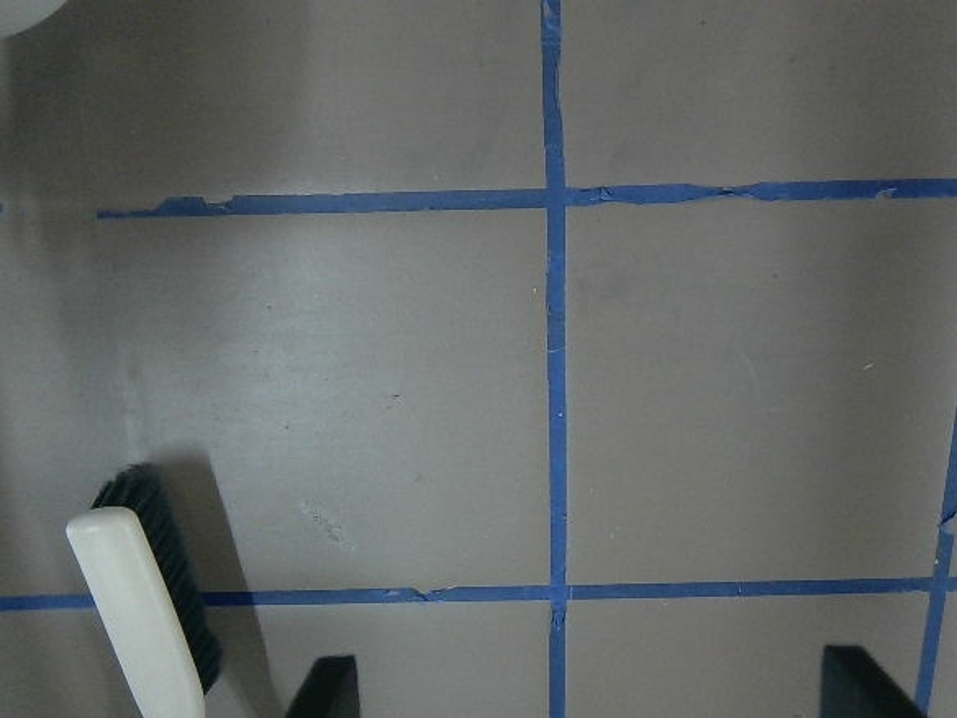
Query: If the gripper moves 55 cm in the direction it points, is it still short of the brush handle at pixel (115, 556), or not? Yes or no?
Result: no
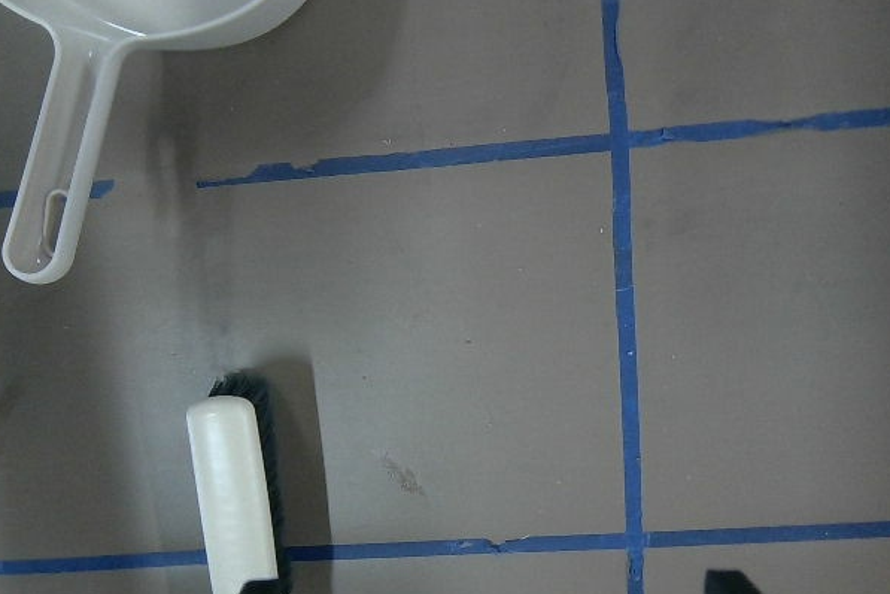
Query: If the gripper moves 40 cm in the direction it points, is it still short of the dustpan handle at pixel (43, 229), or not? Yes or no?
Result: no
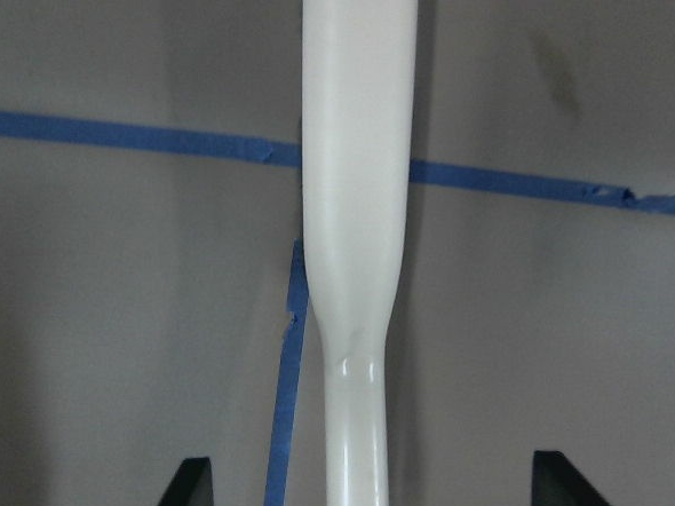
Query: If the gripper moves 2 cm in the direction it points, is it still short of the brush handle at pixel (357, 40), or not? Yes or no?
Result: yes
